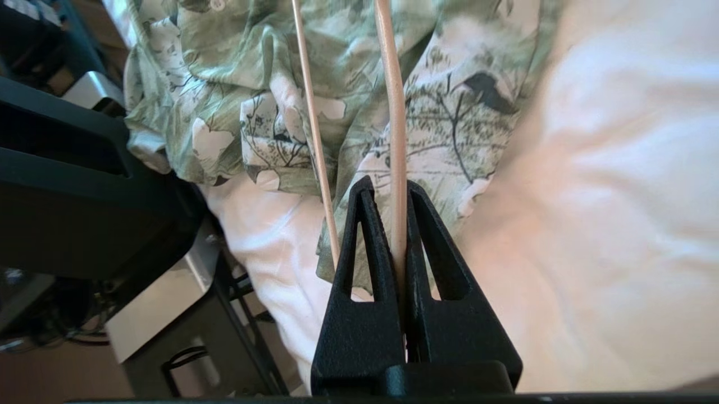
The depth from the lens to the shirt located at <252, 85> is 30 cm.
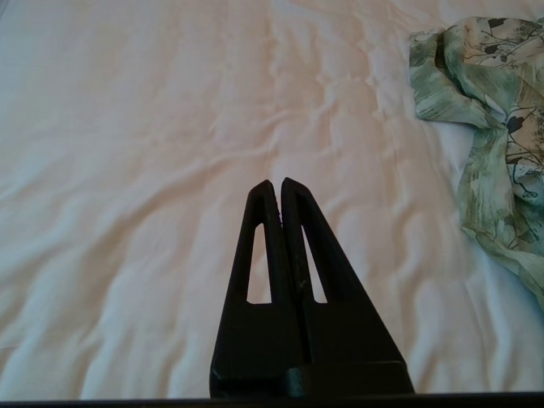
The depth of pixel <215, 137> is 40 cm.
